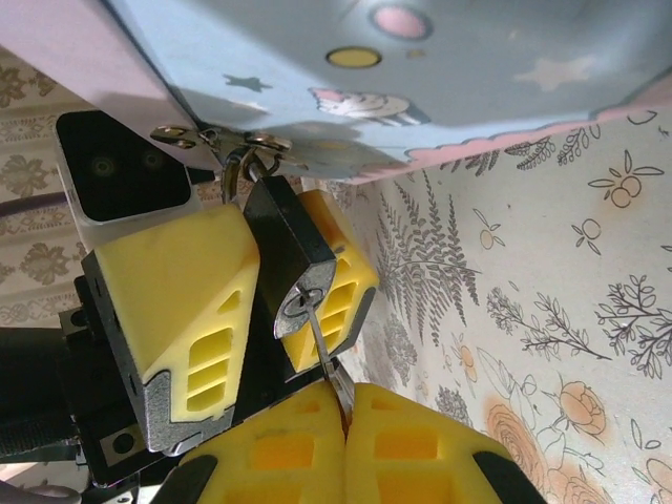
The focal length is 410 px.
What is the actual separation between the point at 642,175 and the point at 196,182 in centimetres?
15.4

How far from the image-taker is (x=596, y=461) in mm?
123

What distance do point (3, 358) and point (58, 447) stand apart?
2.21 inches

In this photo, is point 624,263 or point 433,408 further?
point 433,408

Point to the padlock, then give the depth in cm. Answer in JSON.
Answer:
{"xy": [282, 246], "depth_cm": 9.4}

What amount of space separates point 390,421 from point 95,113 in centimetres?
14.5

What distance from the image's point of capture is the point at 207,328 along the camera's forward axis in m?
0.089

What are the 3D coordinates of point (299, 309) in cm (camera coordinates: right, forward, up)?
(-1.0, 10.1, -1.4)

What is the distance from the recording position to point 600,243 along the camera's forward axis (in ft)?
0.348

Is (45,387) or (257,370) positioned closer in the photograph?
(257,370)

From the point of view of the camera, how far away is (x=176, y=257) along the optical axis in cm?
8.9

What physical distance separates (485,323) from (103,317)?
0.141 metres

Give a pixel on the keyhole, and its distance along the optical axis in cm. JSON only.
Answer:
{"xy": [301, 301], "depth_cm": 9.9}

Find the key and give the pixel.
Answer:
[322, 344]

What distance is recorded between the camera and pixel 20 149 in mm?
637

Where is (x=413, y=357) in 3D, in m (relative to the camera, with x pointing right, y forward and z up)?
(0.050, 0.278, -0.072)

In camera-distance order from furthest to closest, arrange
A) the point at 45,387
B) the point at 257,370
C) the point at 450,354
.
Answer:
the point at 450,354 → the point at 45,387 → the point at 257,370

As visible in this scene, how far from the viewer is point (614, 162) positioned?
0.097 meters

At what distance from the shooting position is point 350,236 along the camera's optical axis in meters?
0.102

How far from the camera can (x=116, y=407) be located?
13.3cm
